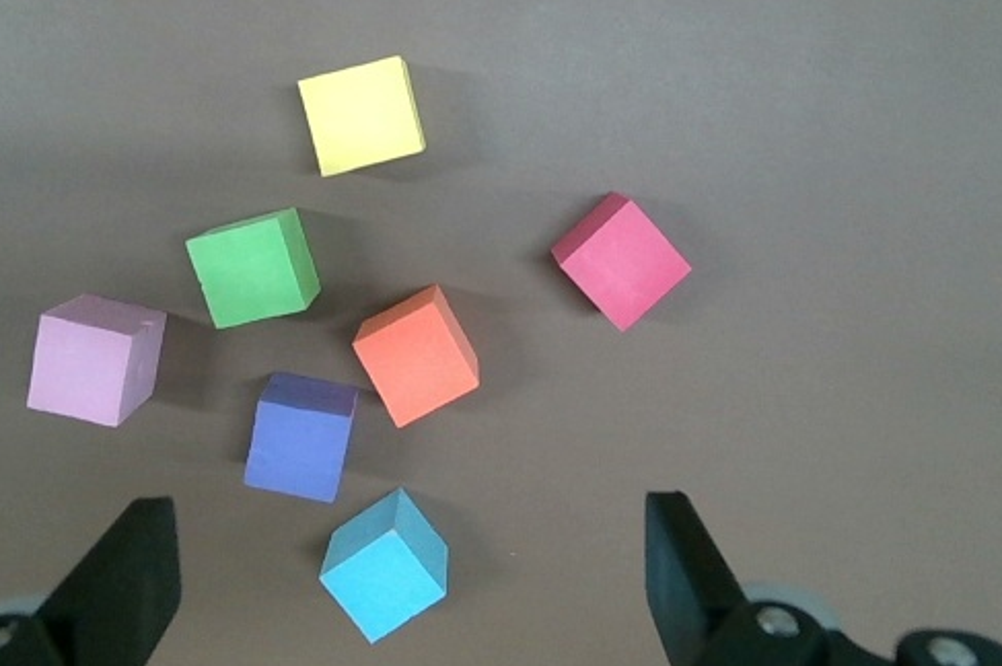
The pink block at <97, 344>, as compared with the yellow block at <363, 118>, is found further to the left in the image.
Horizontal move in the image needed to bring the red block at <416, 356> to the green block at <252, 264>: left.
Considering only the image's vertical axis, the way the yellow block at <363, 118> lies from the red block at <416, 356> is up.
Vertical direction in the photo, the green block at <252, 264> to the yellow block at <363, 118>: up.
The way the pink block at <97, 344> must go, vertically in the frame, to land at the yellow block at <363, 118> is up.
